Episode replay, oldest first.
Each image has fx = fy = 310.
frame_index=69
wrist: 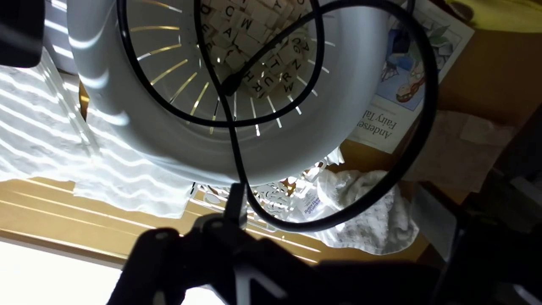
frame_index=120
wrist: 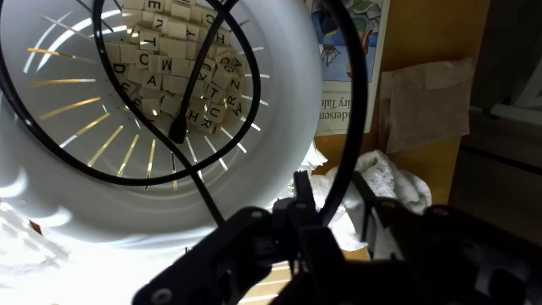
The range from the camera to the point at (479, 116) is 101.1 cm.
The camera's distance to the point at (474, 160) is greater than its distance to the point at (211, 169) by 69.4 cm.
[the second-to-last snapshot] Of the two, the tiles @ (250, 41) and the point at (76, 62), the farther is the tiles @ (250, 41).
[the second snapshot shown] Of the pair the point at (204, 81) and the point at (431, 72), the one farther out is the point at (431, 72).
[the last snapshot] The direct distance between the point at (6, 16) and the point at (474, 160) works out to 119.9 cm.
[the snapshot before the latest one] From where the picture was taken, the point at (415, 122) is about 48.0 cm away.
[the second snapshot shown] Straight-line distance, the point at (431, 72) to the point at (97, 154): 46.2 cm.
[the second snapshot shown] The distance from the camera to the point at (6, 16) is 21.1 cm.
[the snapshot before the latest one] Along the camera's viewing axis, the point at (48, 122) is 40.8 cm out.
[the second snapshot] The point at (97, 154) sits 31.8 cm from the camera.
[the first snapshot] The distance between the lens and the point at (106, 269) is 55.6 cm.
